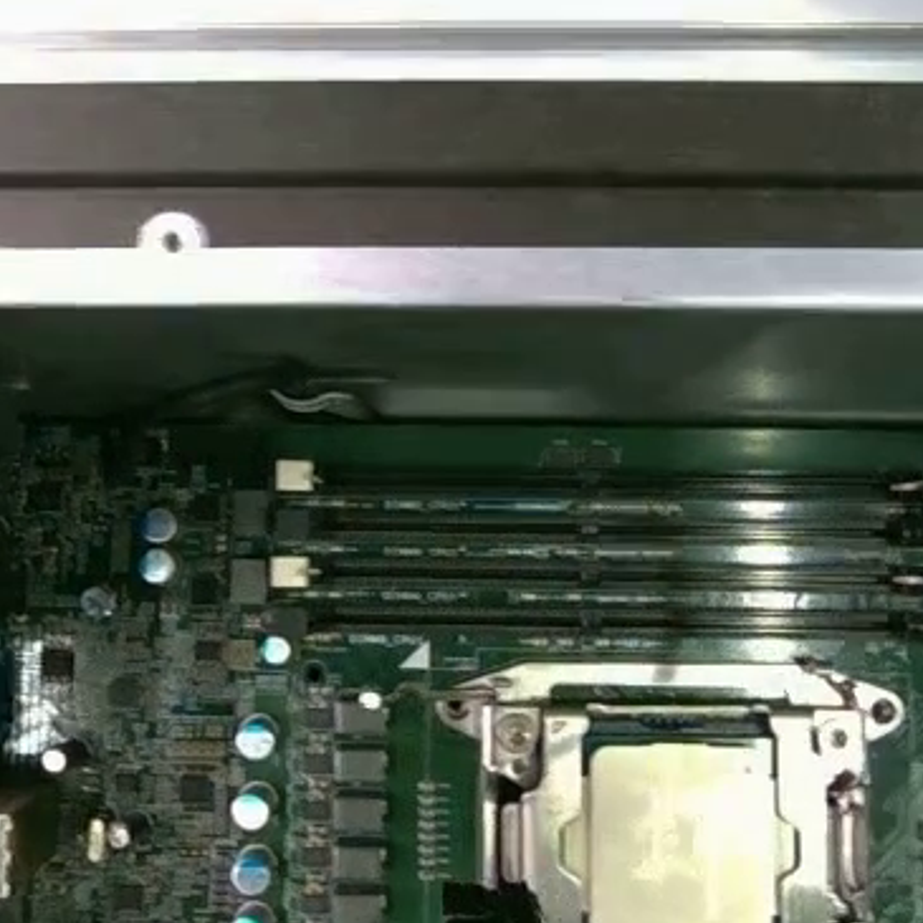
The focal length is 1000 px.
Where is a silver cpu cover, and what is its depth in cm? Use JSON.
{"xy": [676, 810], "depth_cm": 21.3}
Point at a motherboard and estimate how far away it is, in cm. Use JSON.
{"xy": [795, 704], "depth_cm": 21.6}
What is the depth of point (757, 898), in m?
0.211
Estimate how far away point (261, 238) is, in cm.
8.2
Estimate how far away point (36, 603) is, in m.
0.229
